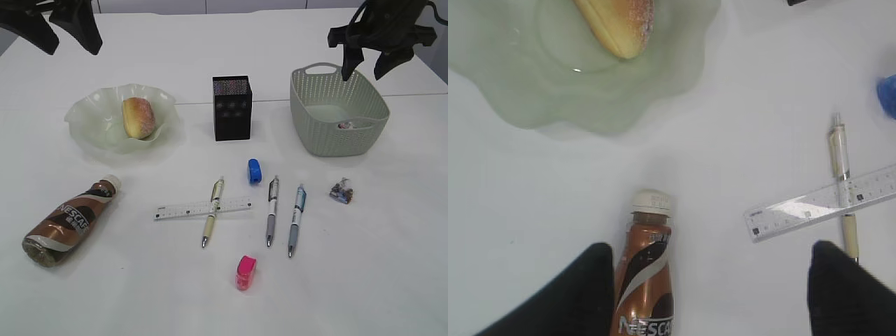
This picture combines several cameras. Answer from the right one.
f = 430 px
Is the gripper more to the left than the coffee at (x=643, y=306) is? no
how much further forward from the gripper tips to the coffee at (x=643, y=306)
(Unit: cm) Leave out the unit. 16.3
